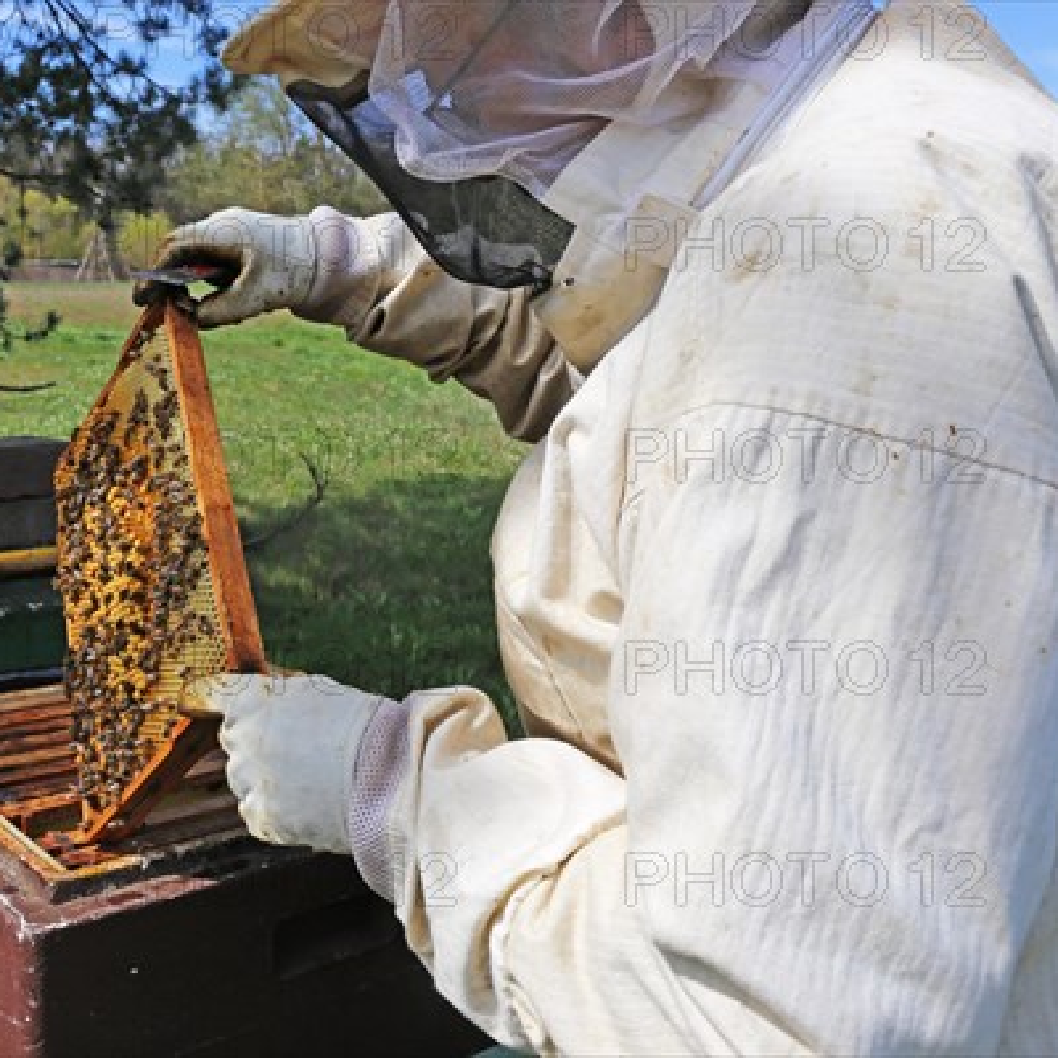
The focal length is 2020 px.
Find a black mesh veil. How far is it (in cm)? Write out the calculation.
Position in the image: (445, 210)
Endpoints: (289, 85), (551, 276)
Size in the image = √((551 − 289)² + (276 − 85)²) = 324 px
Physical size ≈ 19.7 cm
Depth = focal length × physical size / size in the image = 2020 × 19.7 / 324 = 122.8 cm
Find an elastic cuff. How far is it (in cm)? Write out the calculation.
Position in the image: (379, 794)
Endpoints: (371, 887), (390, 699)
Size in the image = √((390 − 371)² + (887 − 699)²) = 189 px
Physical size ≈ 10.9 cm
Depth = focal length × physical size / size in the image = 2020 × 10.9 / 189 = 116.5 cm
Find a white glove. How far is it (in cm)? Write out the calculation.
Position in the image: (286, 263)
Endpoints: (136, 286), (408, 260)
Size in the image = √((408 − 136)² + (286 − 260)²) = 273 px
Physical size ≈ 21.0 cm
Depth = focal length × physical size / size in the image = 2020 × 21.0 / 273 = 155.4 cm
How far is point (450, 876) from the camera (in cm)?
108.7
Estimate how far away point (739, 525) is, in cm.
94.6
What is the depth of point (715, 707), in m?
0.946
